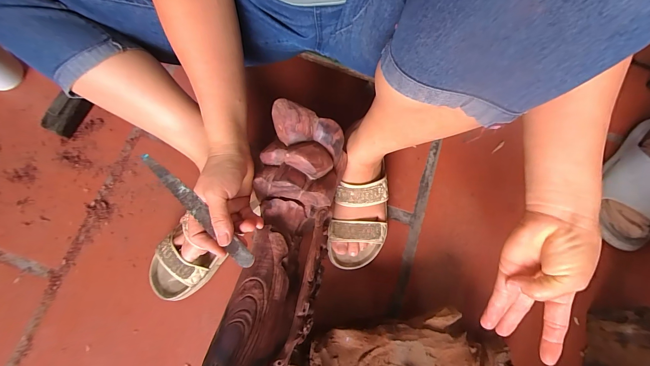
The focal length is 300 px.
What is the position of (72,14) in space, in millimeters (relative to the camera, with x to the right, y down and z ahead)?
(-289, -193, 342)

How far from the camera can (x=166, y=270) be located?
440mm

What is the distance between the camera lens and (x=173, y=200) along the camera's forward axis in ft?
1.69

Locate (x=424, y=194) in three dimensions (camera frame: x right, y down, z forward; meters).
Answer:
(0.170, 0.020, 0.511)

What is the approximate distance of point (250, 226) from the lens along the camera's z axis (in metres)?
0.34

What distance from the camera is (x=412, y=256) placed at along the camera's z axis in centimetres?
48.6

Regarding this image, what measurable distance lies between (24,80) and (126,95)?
0.35 meters

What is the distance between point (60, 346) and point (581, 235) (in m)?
0.66

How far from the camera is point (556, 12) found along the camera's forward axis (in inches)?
5.03

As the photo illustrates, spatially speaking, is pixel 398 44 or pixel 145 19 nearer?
pixel 398 44

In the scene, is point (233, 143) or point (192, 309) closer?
point (233, 143)

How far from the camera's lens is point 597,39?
0.13 metres

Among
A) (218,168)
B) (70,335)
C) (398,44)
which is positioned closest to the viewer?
(398,44)

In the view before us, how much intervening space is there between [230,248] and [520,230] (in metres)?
0.29

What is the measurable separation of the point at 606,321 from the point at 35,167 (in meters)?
0.94

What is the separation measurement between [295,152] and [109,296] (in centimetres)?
37.7

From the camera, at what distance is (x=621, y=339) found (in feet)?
1.34

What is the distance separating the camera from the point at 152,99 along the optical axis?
375 millimetres

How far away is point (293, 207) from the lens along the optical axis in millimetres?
382

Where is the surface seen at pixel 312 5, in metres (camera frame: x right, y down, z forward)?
(-0.014, -0.198, 0.333)

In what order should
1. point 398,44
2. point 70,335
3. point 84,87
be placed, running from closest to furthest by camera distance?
point 398,44, point 84,87, point 70,335

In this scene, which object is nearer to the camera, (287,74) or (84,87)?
(84,87)

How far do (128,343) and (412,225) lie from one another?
0.47 metres
